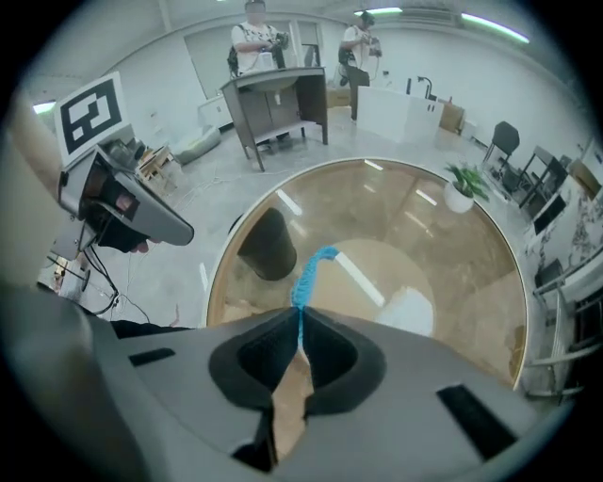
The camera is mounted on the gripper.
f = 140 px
depth of the spot at pixel (354, 148)	47.6 inches
lens-to-spot at pixel (174, 257) distance	30.4 inches
depth to the spot at pixel (260, 199)	10.4 inches
the spot at pixel (423, 184) distance to camera	10.8 inches
the spot at pixel (227, 254) z-depth	8.3 inches
